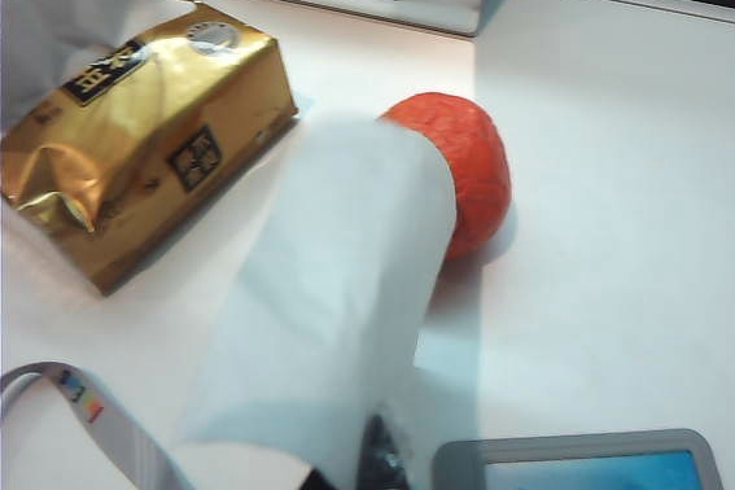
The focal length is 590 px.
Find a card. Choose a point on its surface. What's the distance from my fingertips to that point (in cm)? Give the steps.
Where the fingertips would meet: at (367, 427), depth ~ 9.6 cm
Card: at (583, 478), depth ~ 22.3 cm
Ahead = object depth - fingertip depth = 22.3 - 9.6 = 12.7 cm
Right of the fingertips ~ 7.0 cm
Down from the fingertips ~ 6.9 cm
Total distance = sqrt(ahead**2 + right**2 + down**2) = sqrt(12.7**2 + 7.0**2 + 6.9**2) = 16.1 cm
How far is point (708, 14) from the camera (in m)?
0.391
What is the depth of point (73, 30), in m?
0.253
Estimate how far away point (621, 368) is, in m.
0.251
